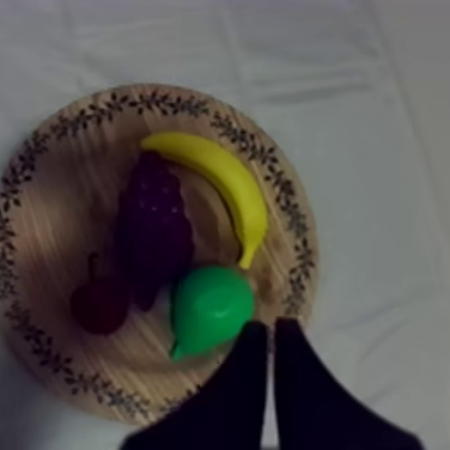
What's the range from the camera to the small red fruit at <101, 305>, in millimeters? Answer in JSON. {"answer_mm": 329}
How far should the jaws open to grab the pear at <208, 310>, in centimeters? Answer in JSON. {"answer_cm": 6.7}
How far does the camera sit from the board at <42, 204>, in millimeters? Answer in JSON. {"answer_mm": 350}
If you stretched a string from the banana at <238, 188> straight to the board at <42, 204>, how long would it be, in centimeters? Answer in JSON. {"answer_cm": 17.0}
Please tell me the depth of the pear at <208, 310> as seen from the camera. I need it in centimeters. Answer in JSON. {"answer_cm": 35.6}
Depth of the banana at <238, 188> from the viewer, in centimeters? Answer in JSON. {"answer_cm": 39.5}
